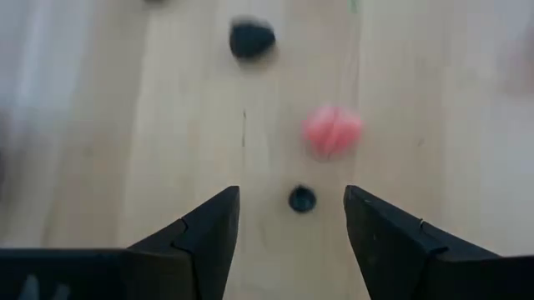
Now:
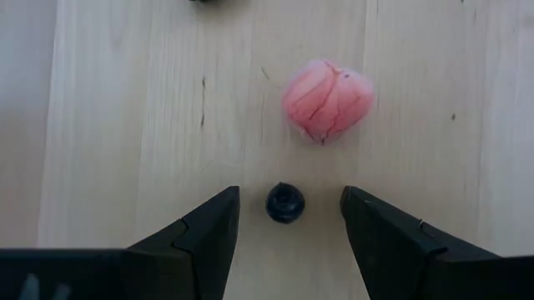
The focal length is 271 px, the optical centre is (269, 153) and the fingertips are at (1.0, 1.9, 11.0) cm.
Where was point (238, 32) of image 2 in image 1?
[269, 80]
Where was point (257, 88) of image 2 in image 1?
[283, 120]
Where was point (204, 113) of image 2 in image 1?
[244, 136]
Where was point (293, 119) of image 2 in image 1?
[309, 141]
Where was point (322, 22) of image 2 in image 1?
[327, 77]
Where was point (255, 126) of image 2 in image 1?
[281, 145]
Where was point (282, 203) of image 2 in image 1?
[300, 199]
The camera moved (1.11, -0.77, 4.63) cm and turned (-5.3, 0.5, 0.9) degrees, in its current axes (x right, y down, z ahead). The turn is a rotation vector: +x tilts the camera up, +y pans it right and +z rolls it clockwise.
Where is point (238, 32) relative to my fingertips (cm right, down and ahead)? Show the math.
In image 1: (269, 80)
Lens distortion: small
With the camera's turn undone = (269, 80) rotated by (5.3, -0.5, -0.9) degrees = (265, 52)
Disparity in x = 265 - 238 = 27 px
Pixels from centre = 265 - 269 = -4 px
Depth = (focal length × move right - pixels from centre × move ahead) / disparity = (271 × 1.11 - (-4) × 4.63) / 27 = (300.81 - (-18.52)) / 27 = 319.33 / 27 = 11.8 cm
Right of the camera = (x - centre x) × depth / focal length = (238 - 269) × 11.8 / 271 = -1.3 cm
Down from the camera = (y - centre y) × depth / focal length = (32 - 153) × 11.8 / 271 = -5.3 cm
From the fingertips = (right, down, depth) - fingertips = (-1.3, -5.3, 11.8) - (1.0, 1.9, 11.0) = (-2.3, -7.2, 0.8) cm
Would the fingertips close on that exact spot? no
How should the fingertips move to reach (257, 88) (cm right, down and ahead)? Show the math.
In image 1: (283, 120)
Lens distortion: small
With the camera's turn undone = (283, 120) rotated by (5.3, -0.5, -0.9) degrees = (280, 94)
Disparity in x = 280 - 257 = 23 px
Pixels from centre = 280 - 269 = 11 px
Depth = (focal length × move right - pixels from centre × move ahead) / disparity = (271 × 1.11 - 11 × 4.63) / 23 = (300.81 - 50.93) / 23 = 249.88 / 23 = 10.9 cm
Right of the camera = (x - centre x) × depth / focal length = (257 - 269) × 10.9 / 271 = -0.5 cm
Down from the camera = (y - centre y) × depth / focal length = (88 - 153) × 10.9 / 271 = -2.6 cm
From the fingertips = (right, down, depth) - fingertips = (-0.5, -2.6, 10.9) - (1.0, 1.9, 11.0) = (-1.5, -4.5, -0.1) cm
Would the fingertips close on that exact spot? no
